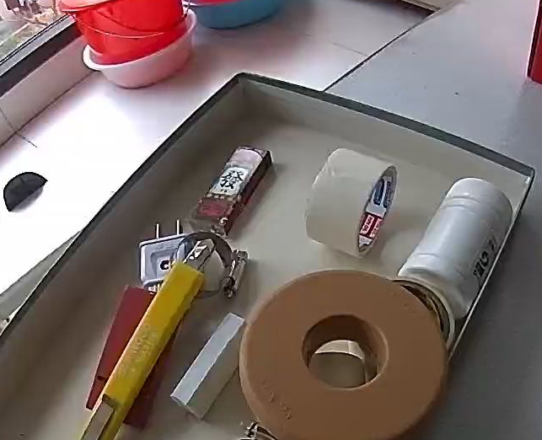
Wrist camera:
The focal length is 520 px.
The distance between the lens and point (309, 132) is thirty-five centimetres.
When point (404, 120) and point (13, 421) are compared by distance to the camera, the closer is point (13, 421).
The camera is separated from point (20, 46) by one hundred forty centimetres.
